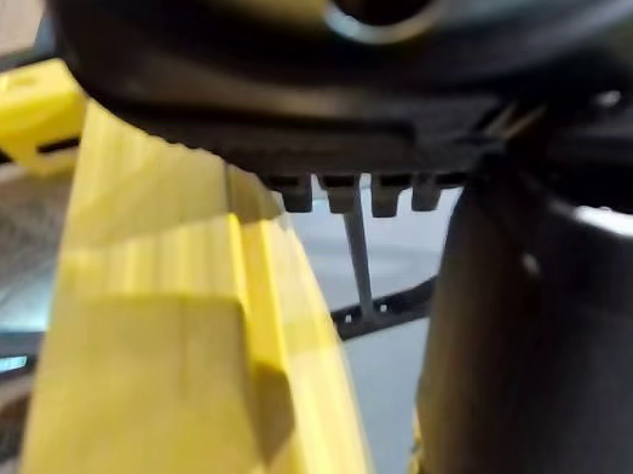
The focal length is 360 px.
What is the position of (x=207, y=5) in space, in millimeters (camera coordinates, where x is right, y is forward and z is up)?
(-13, 44, 27)

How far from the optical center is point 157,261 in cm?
10.1

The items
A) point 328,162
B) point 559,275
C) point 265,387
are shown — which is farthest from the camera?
point 265,387

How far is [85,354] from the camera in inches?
3.66

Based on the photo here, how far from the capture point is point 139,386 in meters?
0.09

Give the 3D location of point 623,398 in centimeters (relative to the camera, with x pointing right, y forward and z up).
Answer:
(4.0, 4.3, -2.1)

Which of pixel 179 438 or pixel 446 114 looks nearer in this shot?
pixel 446 114

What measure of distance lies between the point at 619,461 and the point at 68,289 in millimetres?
125

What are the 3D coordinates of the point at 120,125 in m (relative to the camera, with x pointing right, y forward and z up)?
(-0.065, 0.129, 0.038)

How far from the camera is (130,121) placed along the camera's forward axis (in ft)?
0.19

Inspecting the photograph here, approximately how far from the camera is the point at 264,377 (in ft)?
0.29

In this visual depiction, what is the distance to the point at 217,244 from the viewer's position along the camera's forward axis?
99 mm

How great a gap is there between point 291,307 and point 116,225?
56 millimetres

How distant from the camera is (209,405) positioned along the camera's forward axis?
0.08 metres

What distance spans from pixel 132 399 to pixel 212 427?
0.02m

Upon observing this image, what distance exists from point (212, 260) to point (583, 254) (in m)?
0.08

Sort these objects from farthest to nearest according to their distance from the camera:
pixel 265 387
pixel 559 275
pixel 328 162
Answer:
1. pixel 265 387
2. pixel 328 162
3. pixel 559 275

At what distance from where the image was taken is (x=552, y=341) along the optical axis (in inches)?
1.75

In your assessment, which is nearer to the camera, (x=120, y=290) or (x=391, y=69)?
(x=391, y=69)

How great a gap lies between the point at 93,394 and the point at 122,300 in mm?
23

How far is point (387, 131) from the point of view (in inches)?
2.05

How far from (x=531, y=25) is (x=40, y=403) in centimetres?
12.2
